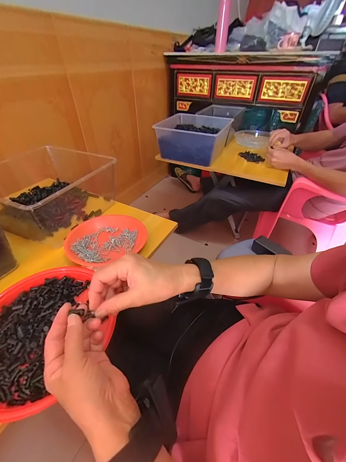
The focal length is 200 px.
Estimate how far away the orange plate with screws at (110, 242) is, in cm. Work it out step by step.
Opposite edges: (66, 256), (144, 225)
Physical size: about 21.9 cm
Size in the image = sqrt((144 - 66)^2 + (256 - 225)^2) = 84 px
Distance = focal length * physical size / size in the image = 200 * 21.9 / 84 = 52.1 cm
